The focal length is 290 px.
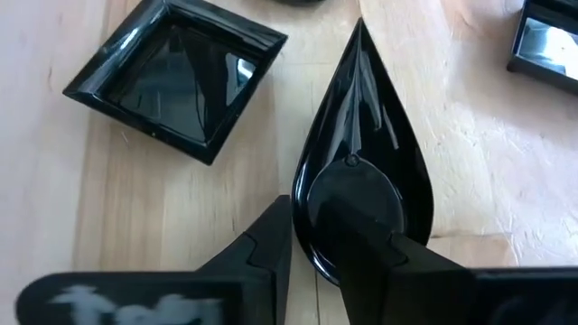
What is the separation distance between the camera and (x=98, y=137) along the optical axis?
0.382 ft

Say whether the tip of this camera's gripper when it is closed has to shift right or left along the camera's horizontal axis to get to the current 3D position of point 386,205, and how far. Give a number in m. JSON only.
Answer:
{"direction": "right", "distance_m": 0.026}

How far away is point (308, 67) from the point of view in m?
0.13

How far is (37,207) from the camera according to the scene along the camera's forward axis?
0.11 meters

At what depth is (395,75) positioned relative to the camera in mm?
134

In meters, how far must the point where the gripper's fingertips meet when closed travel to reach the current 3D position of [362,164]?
0.03

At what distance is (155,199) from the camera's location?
110mm

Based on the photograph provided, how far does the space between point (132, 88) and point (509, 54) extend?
168 mm

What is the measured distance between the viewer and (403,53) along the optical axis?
139 millimetres

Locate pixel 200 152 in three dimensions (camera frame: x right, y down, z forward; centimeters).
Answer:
(-3.0, -0.3, 10.4)

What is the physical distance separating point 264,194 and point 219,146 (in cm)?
2.5

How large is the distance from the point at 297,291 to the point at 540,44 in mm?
157

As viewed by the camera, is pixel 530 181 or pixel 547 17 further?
pixel 547 17

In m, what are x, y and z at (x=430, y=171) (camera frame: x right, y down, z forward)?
(0.058, 0.004, 0.120)

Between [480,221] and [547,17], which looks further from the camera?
[547,17]

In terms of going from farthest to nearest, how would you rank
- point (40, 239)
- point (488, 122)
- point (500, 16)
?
point (500, 16) → point (488, 122) → point (40, 239)

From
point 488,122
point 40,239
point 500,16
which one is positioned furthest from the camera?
point 500,16

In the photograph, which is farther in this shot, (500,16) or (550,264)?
(500,16)

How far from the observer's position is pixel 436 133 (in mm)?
126

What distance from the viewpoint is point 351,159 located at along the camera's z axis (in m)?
0.11

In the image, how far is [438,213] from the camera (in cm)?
11.4

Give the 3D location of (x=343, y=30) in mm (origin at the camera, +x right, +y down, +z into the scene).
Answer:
(27, -63, 141)

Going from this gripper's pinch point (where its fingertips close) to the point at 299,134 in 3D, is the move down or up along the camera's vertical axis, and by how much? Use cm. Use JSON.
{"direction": "up", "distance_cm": 3.0}

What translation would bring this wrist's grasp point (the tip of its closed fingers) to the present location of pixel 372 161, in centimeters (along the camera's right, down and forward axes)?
(2.1, -1.9, 0.1)

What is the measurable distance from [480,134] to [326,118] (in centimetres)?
7.3

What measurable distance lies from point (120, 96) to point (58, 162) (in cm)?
3.5

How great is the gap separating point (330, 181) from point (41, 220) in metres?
0.10
